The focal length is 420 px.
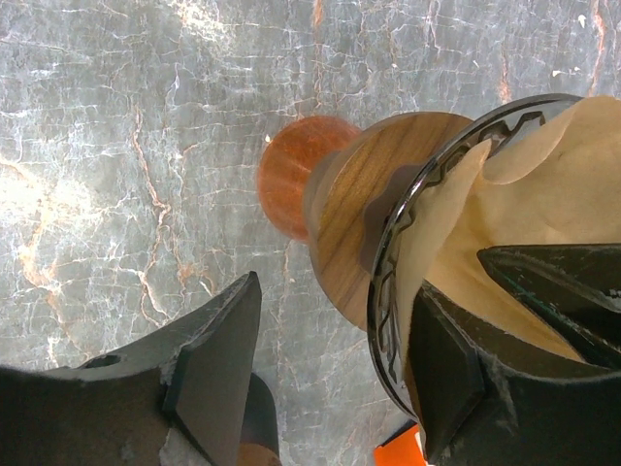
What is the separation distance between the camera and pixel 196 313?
0.353ft

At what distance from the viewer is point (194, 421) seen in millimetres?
82

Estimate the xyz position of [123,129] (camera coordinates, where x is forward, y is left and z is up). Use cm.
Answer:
(25.7, 11.1, 6.2)

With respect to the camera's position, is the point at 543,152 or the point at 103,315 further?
the point at 103,315

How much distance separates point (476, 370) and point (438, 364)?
26 millimetres

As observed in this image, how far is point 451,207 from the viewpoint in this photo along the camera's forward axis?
0.11 m

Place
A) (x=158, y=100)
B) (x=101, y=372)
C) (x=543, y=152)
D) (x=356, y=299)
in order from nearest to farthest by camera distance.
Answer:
1. (x=101, y=372)
2. (x=543, y=152)
3. (x=356, y=299)
4. (x=158, y=100)

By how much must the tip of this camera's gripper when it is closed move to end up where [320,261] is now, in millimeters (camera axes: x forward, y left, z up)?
(12, 3, 6)

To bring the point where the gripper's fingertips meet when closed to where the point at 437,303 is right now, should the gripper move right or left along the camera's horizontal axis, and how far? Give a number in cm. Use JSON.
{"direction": "right", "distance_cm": 2.7}

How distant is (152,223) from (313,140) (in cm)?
11.7

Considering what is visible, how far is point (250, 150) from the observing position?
28.4 cm

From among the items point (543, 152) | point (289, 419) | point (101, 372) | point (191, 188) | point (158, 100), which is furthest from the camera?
point (289, 419)

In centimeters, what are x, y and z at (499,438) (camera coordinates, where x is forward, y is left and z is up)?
(6.2, -2.9, -3.1)

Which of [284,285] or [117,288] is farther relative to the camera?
[284,285]

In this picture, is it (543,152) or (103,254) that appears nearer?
(543,152)

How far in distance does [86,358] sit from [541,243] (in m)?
0.28

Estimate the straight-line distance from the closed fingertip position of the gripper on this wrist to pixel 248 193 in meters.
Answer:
0.16

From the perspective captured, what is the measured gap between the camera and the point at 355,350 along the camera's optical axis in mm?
358

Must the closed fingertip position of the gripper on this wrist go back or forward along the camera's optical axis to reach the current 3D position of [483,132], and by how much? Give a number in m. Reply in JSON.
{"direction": "back", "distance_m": 0.029}

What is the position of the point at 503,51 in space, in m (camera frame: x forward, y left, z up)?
(0.325, -0.154, 0.145)

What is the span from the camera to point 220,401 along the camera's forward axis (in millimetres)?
99

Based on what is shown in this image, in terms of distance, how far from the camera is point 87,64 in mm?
242

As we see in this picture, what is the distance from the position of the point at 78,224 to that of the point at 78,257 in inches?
0.84

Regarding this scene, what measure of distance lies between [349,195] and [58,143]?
18.8cm

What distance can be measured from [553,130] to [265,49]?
0.20 m

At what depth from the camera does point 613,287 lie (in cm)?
9.9

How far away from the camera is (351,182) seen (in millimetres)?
155
